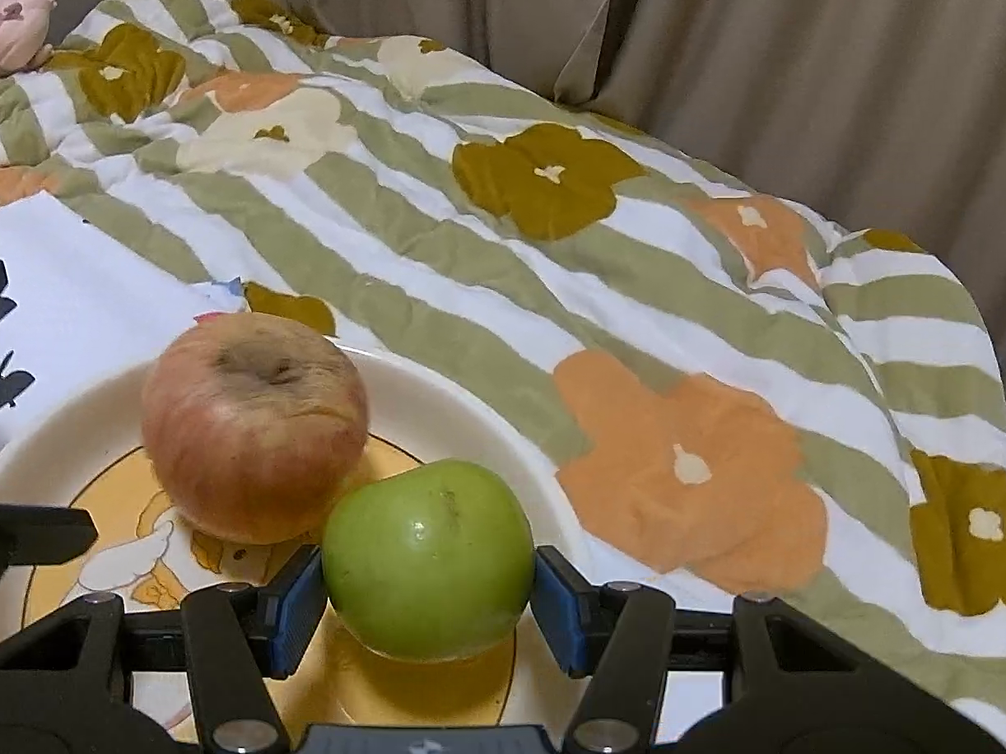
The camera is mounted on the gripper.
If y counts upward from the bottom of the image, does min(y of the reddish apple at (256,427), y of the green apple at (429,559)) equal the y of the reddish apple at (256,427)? No
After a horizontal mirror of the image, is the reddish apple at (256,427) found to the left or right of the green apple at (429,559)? Right
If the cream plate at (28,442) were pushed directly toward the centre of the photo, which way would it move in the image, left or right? Right
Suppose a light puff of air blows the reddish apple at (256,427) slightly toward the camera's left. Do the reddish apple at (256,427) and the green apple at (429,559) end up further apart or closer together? Further apart
